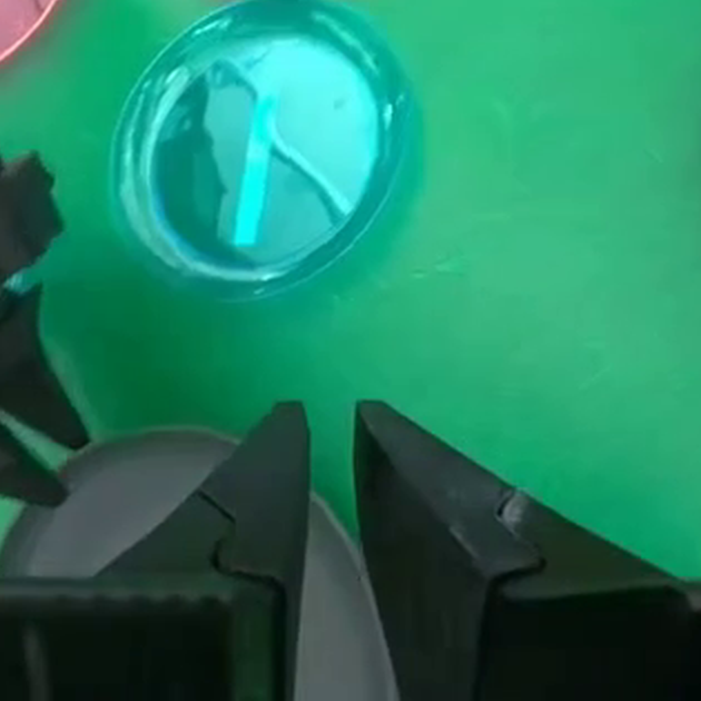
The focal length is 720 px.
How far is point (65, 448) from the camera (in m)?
0.331
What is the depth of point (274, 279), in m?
0.337
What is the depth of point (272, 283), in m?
0.336
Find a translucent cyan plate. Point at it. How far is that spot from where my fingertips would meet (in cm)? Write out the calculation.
Where the fingertips would meet: at (327, 428), depth ≈ 10.9 cm
Translucent cyan plate: at (265, 121), depth ≈ 35.8 cm
Ahead = object depth − fingertip depth = 35.8 − 10.9 = 24.9 cm
Right of the fingertips ≈ -0.6 cm
Down from the fingertips ≈ -11.0 cm
Distance = √(ahead² + right² + down²) = √(24.9² + (-0.6)² + (-11.0)²) = 27.2 cm
